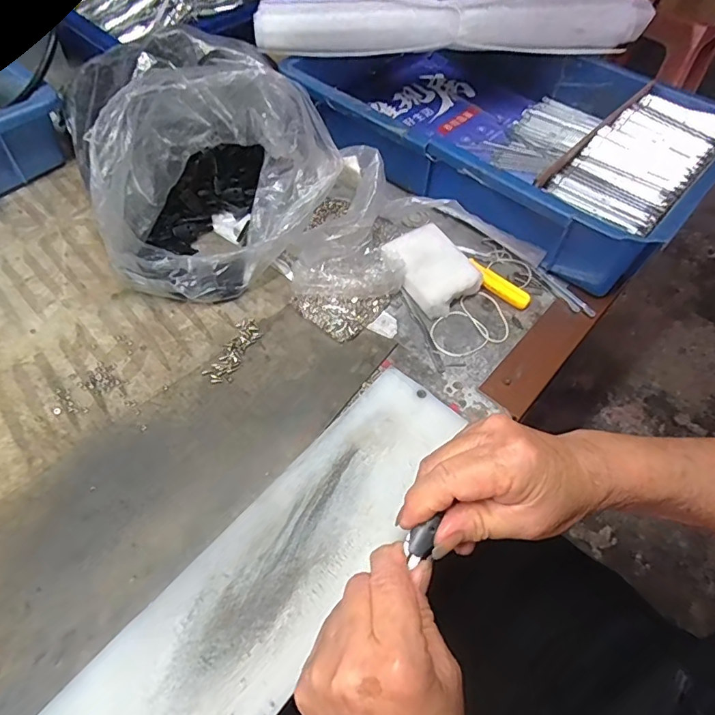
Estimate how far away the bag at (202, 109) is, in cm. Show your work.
Opposite edges: (75, 158), (341, 158)
True size ≈ 24.4 cm
Size in the image = 341 - 75 = 266 px
Focal length ≈ 480 px
Distance = focal length * true size / size in the image = 480 * 24.4 / 266 = 44.0 cm
